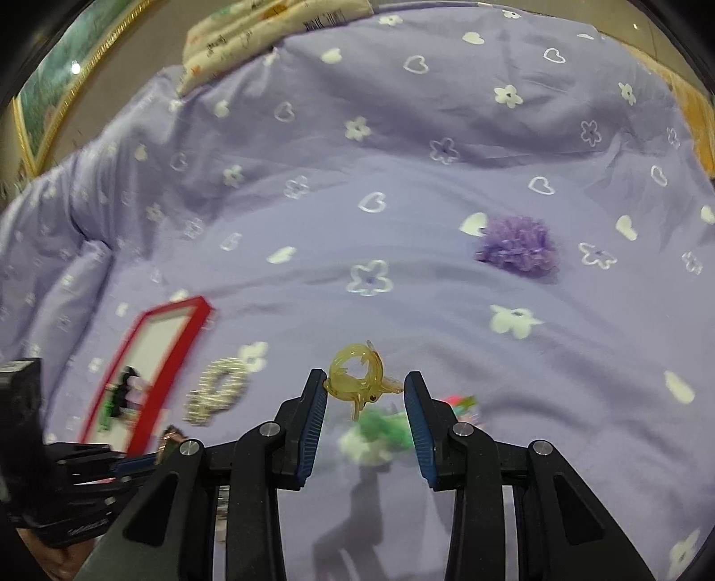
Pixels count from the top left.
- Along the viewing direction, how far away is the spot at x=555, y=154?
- 281mm
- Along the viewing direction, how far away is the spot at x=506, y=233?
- 226mm
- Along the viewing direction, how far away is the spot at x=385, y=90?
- 323mm
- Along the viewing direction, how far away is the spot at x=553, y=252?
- 202mm
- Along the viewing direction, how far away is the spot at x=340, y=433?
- 180mm
